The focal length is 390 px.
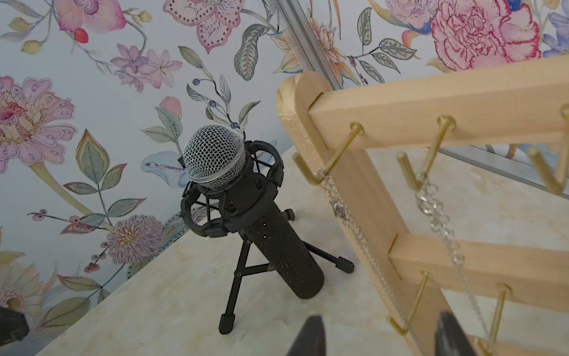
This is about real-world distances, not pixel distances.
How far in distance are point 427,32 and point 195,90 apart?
453 millimetres

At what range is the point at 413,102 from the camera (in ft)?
0.42

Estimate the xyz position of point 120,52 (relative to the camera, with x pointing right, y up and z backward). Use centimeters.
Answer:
(-25.8, 19.6, -69.8)

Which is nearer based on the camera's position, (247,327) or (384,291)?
(384,291)

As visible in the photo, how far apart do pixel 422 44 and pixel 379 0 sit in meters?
0.09

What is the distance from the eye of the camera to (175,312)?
2.031ft

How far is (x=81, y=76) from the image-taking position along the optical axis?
69.2 centimetres

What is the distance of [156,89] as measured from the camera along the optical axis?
0.73m

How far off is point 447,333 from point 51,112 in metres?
0.73

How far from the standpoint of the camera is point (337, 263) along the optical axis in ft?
1.55

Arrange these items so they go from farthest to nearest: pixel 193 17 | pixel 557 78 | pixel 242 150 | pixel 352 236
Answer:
1. pixel 193 17
2. pixel 242 150
3. pixel 352 236
4. pixel 557 78

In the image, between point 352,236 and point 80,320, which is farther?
point 80,320

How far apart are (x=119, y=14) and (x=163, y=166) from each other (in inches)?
9.86

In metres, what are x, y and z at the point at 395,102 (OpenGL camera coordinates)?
(0.040, 0.025, -0.133)

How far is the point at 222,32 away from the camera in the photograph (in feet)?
2.42

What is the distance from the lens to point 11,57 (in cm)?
65.7

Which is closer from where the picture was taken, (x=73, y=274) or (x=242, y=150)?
(x=242, y=150)

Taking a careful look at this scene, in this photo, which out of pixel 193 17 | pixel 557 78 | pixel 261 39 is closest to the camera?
pixel 557 78

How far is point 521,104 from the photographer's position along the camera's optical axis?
102 millimetres

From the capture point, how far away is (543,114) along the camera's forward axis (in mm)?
99

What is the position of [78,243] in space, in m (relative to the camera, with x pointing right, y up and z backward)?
(-0.327, -0.092, -0.773)

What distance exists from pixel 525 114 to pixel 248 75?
709 millimetres

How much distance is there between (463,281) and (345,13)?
0.52m
